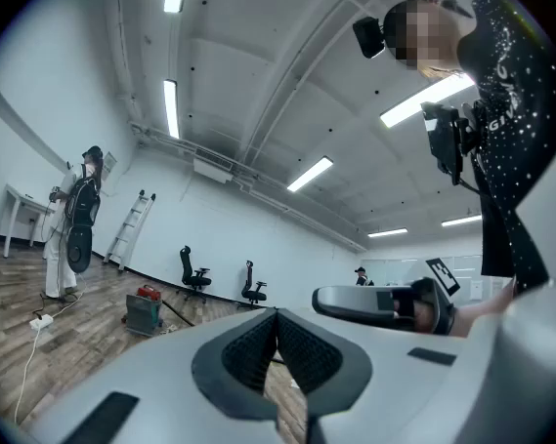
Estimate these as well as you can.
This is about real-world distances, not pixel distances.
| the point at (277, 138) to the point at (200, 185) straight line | 234 cm |
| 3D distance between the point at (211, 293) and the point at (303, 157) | 409 cm |
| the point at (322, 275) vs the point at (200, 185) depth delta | 116 cm |
